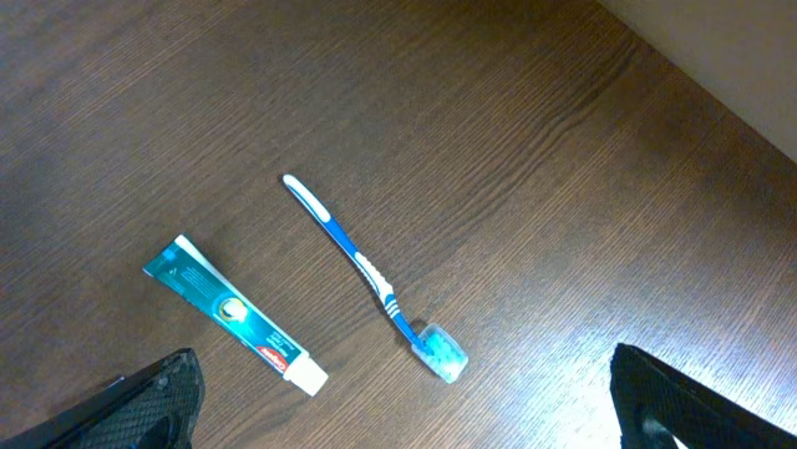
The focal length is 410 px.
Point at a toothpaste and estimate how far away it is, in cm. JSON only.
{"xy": [181, 267], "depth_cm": 27.9}
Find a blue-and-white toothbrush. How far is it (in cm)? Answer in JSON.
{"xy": [436, 348], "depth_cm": 27.3}
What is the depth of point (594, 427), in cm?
27.7
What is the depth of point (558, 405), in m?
0.280
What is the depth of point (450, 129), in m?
0.329
